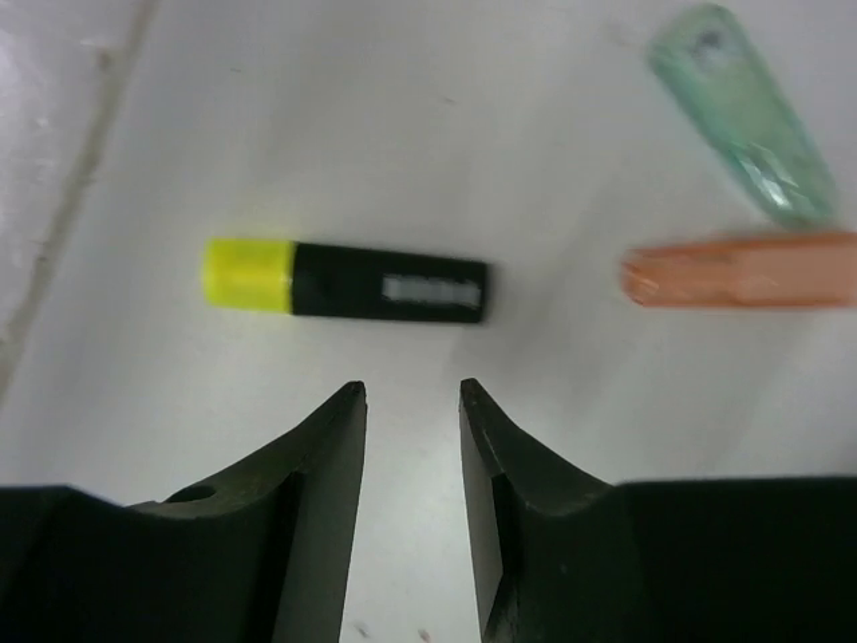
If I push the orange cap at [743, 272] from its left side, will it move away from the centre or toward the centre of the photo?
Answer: away from the centre
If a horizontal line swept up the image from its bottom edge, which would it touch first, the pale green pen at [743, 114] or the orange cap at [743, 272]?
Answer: the orange cap
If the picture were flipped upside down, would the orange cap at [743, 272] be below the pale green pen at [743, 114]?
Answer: no
